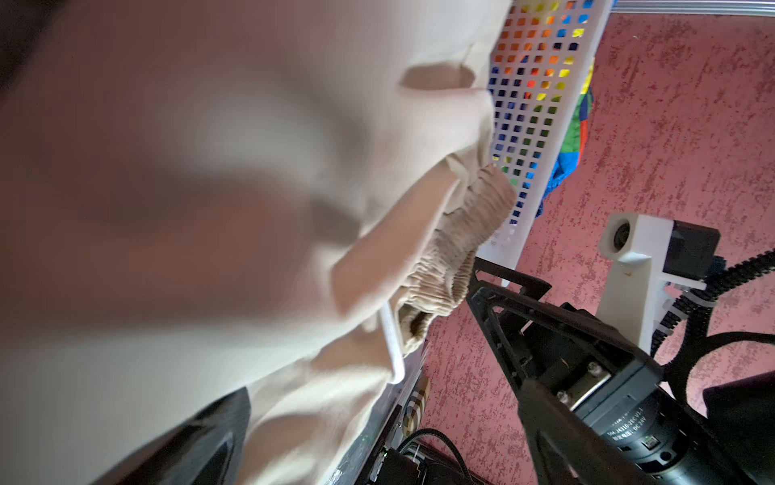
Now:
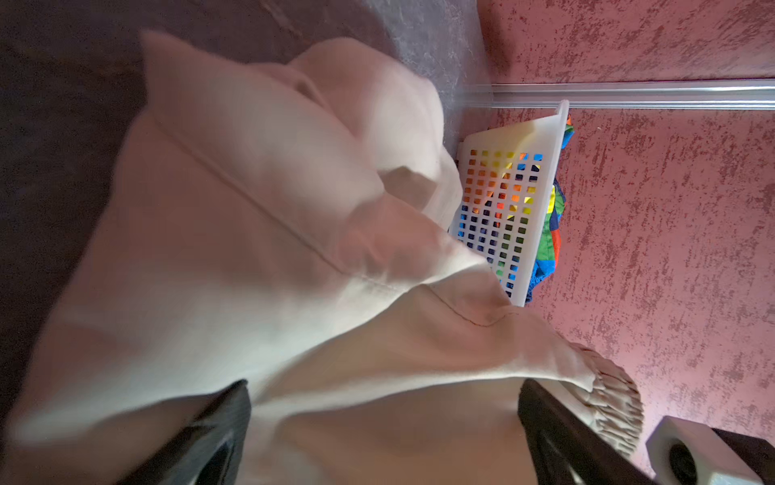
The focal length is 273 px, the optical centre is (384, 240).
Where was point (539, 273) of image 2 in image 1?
[558, 173]
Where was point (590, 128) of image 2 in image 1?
[625, 37]
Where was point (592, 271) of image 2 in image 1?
[604, 195]
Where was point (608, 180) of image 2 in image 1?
[635, 96]
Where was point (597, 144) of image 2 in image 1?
[630, 55]
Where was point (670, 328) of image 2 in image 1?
hidden
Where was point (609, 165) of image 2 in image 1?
[639, 79]
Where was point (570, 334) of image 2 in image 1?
[570, 260]
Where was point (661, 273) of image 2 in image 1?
[675, 197]
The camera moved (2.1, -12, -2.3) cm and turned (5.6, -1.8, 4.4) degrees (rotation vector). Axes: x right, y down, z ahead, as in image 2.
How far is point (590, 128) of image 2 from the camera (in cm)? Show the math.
Match in image 1: (625, 37)
Lens distortion: small, but non-square pixels can throw off triangulation
Depth: about 52.5 cm
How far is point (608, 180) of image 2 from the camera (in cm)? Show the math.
Match in image 1: (635, 96)
Lens distortion: small, but non-square pixels can throw off triangulation
Depth: about 52.0 cm
